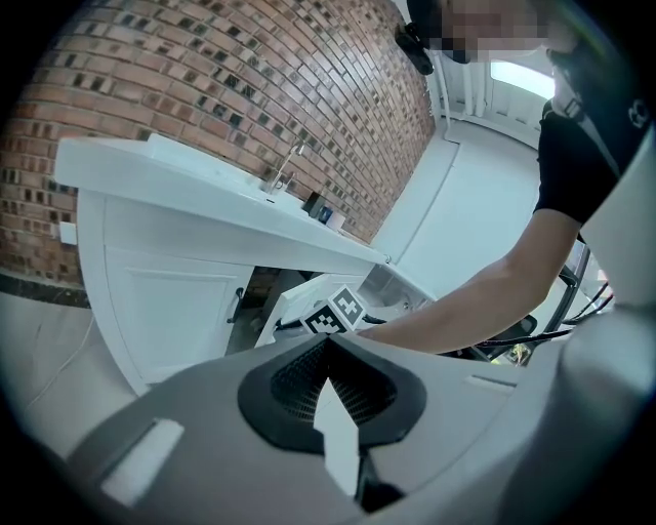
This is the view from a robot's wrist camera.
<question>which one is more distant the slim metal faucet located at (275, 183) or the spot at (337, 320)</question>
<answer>the slim metal faucet located at (275, 183)</answer>
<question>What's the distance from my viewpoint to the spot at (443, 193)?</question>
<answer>129.9 centimeters</answer>
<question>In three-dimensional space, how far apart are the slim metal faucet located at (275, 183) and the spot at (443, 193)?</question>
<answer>160.6 centimeters</answer>
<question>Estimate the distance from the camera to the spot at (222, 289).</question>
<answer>29.5 centimeters</answer>
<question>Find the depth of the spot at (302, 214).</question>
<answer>75.1 centimeters</answer>
